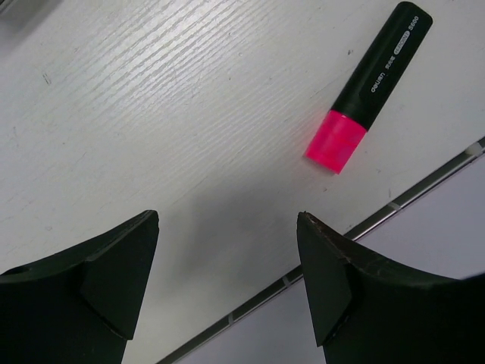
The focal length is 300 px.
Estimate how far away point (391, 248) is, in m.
0.215
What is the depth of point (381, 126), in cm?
19.6
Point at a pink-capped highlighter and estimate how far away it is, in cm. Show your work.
Pixel: (356, 109)
Edge pixels: (352, 75), (388, 97)
Apparent size = sqrt((388 - 352)^2 + (97 - 75)^2) = 42 px
True size: about 2.6 cm
Distance = focal length * true size / apparent size = 300 * 2.6 / 42 = 18.6 cm
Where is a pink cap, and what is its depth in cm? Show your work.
Pixel: (339, 136)
Edge pixels: (322, 165), (349, 118)
Apparent size = sqrt((349 - 322)^2 + (165 - 118)^2) = 54 px
True size: about 3.2 cm
Distance = focal length * true size / apparent size = 300 * 3.2 / 54 = 17.8 cm
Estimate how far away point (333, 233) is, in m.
0.110
